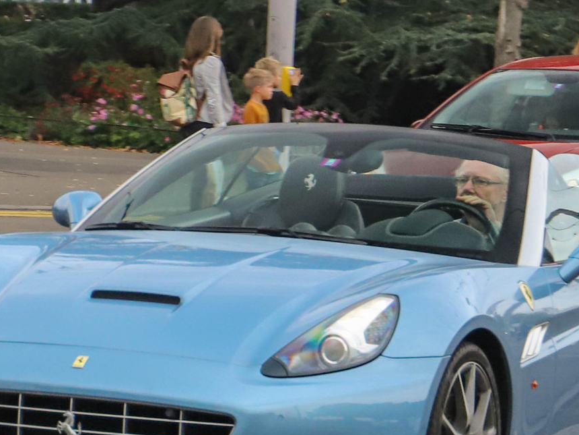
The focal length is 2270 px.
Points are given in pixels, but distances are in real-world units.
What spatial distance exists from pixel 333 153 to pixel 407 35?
22072mm

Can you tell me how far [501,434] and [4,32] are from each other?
87.7ft

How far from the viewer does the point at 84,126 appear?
30342 millimetres

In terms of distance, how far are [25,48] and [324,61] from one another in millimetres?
4198

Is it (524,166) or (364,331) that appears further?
(524,166)

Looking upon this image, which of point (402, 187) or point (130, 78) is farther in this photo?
point (130, 78)

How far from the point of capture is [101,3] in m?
35.0

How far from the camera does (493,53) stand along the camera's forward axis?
30.2 m

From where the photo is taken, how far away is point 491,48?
29.9 metres

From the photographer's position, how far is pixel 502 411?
6.96 m

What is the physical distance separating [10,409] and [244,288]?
0.78m

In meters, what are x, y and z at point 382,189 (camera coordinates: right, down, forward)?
(0.31, -0.09, 7.66)

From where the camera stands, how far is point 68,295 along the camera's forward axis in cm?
668

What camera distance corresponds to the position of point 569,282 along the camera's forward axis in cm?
741

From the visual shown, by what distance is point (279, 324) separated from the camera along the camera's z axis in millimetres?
6461

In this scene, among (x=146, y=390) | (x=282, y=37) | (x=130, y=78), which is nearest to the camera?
(x=146, y=390)

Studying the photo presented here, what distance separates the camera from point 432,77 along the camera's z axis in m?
29.9

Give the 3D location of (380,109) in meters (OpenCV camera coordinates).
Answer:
(1.25, -1.48, 31.28)

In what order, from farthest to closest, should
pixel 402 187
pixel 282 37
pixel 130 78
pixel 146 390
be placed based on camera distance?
pixel 130 78 > pixel 282 37 > pixel 402 187 > pixel 146 390

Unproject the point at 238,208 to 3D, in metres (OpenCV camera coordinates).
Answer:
(-0.17, -0.03, 7.73)

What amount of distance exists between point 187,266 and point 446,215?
103cm

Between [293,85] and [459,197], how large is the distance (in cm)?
1223
